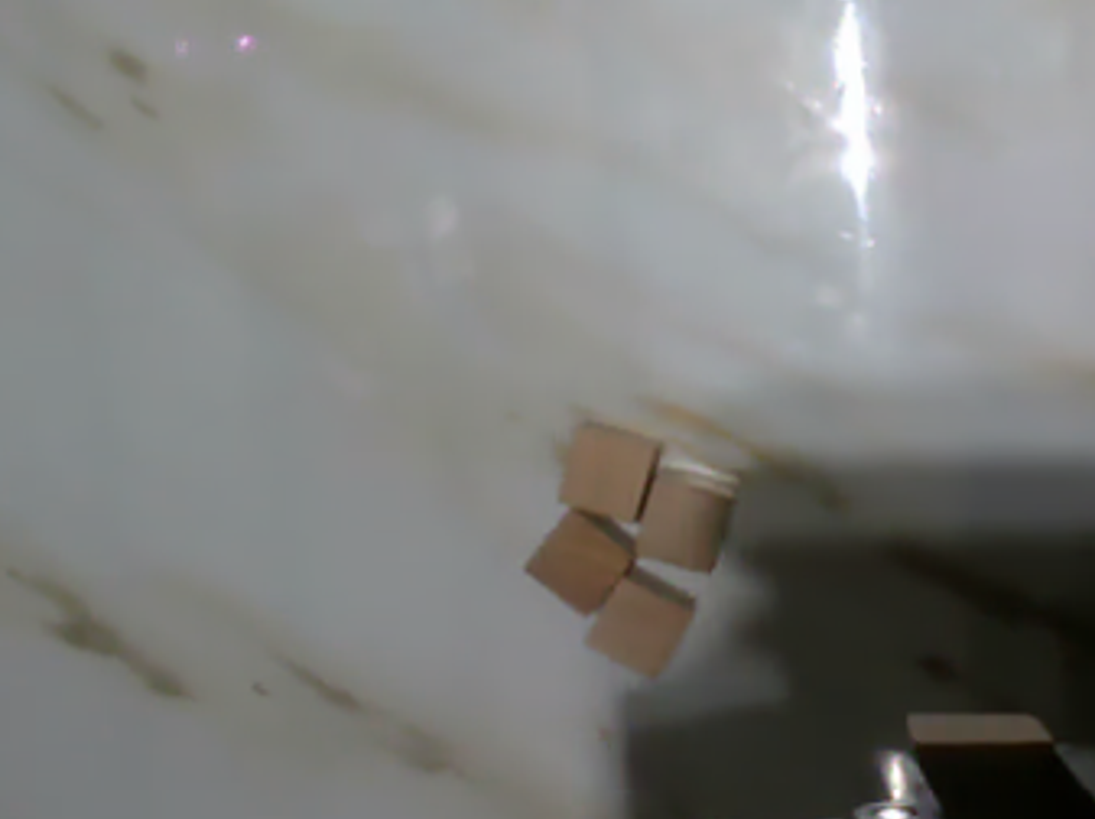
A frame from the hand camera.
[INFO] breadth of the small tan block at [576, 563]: 20 millimeters.
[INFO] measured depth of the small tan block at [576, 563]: 352 millimeters.
